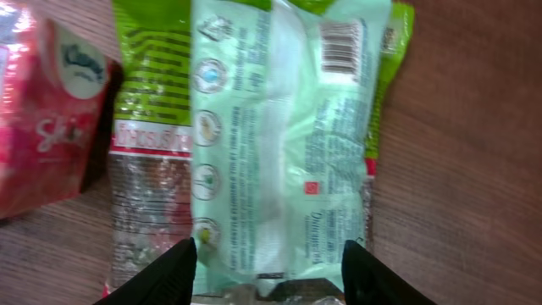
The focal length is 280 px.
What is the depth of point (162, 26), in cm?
12.3
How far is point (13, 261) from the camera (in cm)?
13.9
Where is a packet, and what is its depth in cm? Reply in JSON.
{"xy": [55, 69], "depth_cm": 10.0}
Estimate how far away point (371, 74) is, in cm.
11.1
